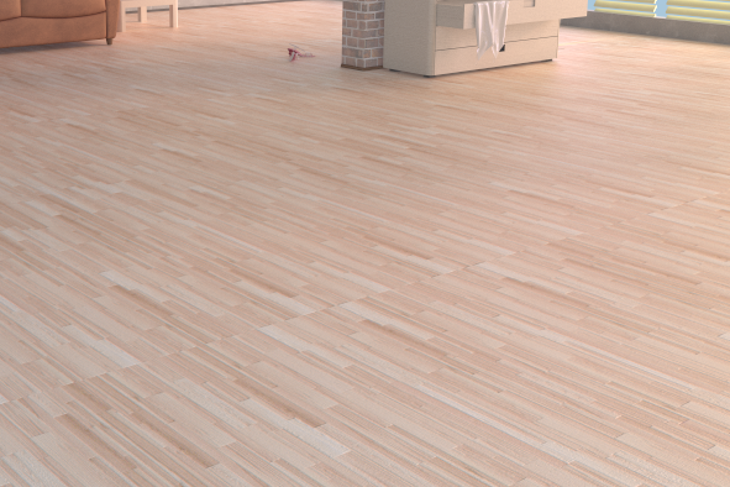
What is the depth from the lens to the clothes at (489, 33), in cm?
630.8
